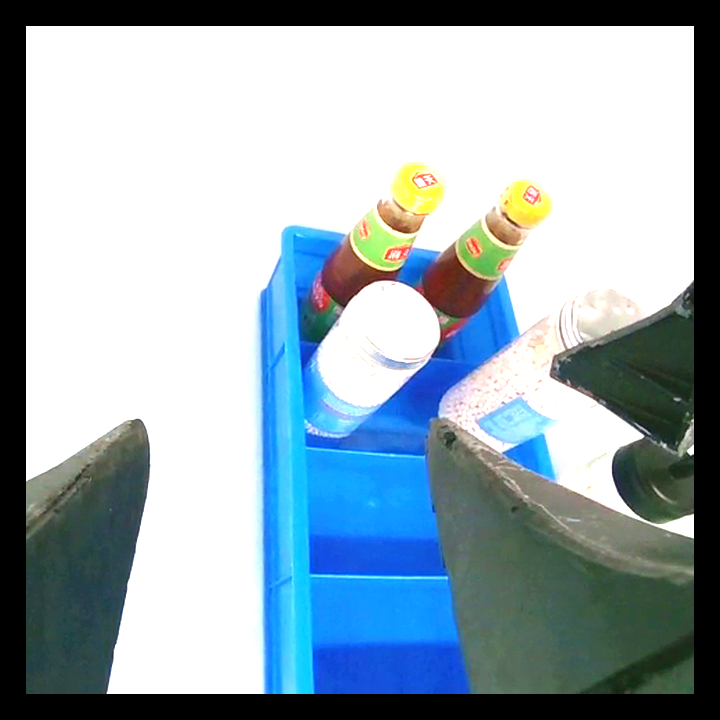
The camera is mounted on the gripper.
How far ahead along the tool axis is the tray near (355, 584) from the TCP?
~5.9 cm.
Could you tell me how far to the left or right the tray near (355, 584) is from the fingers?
Right: 4.3 cm.
